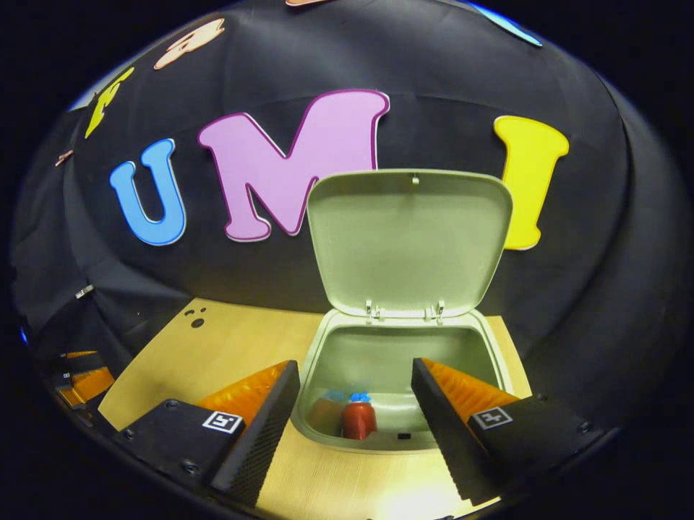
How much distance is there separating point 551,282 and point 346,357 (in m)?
0.509

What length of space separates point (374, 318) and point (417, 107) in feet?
1.127

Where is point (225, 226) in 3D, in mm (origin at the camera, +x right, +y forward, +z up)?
(-256, 444, 83)

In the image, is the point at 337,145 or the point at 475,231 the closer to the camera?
the point at 475,231

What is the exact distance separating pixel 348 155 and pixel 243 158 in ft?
0.603

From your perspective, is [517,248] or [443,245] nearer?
[443,245]

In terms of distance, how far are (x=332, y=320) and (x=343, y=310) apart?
0.018 meters

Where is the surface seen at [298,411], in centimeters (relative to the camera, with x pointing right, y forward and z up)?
(-4.3, 15.7, -14.7)

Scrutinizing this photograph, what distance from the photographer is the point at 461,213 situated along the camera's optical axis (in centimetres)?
17.8

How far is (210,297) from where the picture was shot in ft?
2.332

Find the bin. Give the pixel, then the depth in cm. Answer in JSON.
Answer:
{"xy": [322, 375], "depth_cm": 23.3}

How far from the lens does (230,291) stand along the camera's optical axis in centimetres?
64.8

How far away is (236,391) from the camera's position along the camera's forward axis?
9.2 cm

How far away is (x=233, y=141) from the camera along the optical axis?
12.69 inches

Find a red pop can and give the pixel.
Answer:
[359, 420]

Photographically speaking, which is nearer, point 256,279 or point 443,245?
point 443,245

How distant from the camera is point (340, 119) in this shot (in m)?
0.290

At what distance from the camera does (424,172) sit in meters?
0.161

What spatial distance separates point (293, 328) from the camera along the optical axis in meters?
0.621
